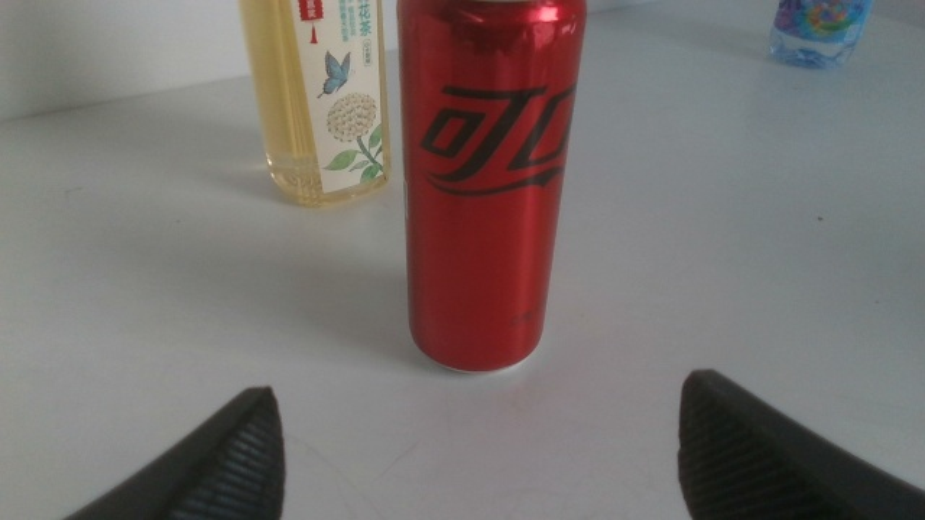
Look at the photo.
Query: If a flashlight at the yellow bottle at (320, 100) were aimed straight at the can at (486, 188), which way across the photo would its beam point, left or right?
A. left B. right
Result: B.
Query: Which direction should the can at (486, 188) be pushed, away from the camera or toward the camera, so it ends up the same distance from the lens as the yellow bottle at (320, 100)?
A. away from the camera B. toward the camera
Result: A.
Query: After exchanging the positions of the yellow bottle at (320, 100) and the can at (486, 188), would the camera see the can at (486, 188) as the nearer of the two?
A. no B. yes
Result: A.
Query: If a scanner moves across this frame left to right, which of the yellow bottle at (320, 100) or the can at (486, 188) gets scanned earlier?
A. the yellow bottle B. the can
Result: A.
